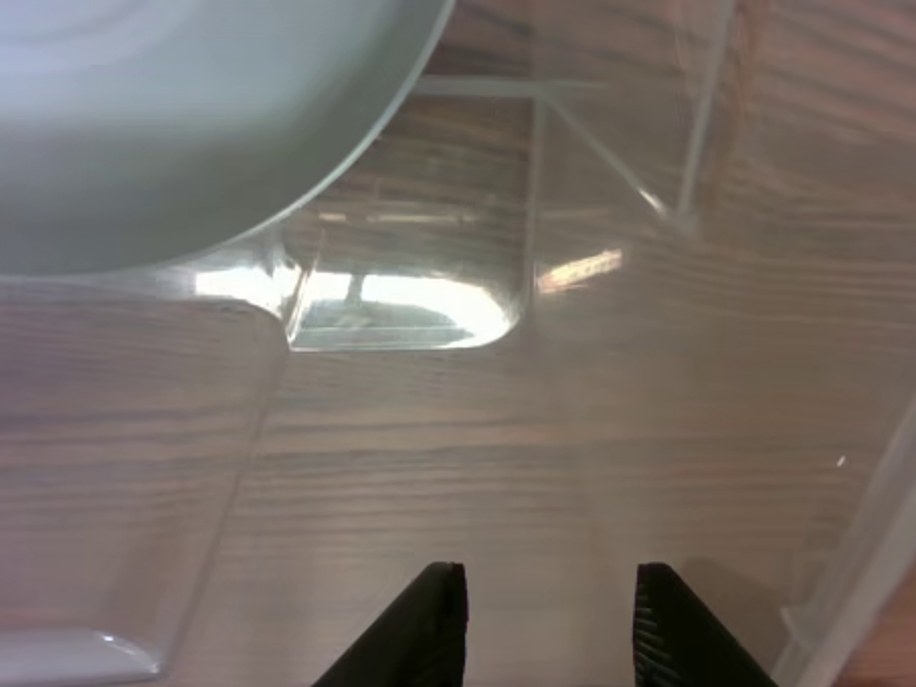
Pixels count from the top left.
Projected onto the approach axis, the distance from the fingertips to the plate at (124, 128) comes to 8.0cm.
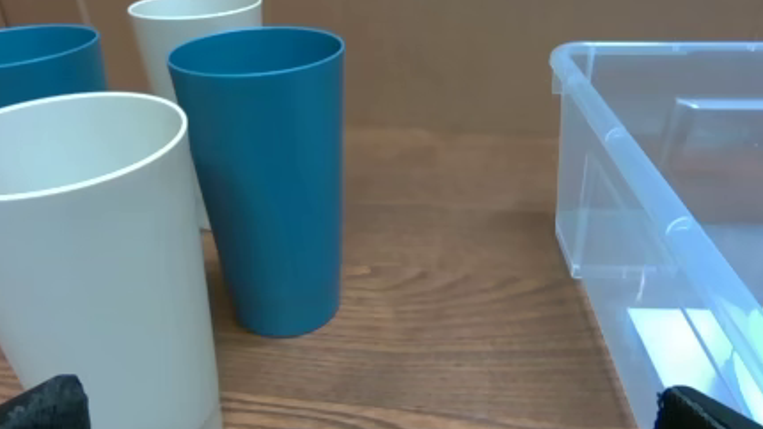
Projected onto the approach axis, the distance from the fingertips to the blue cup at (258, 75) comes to 18.3cm.
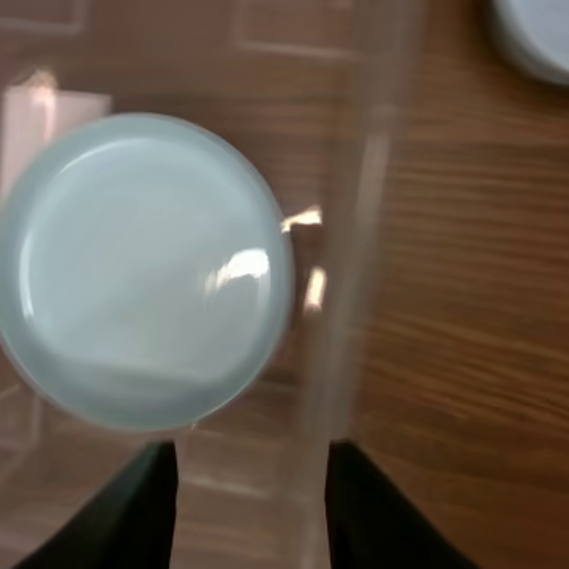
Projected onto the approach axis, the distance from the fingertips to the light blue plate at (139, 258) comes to 22.3cm.
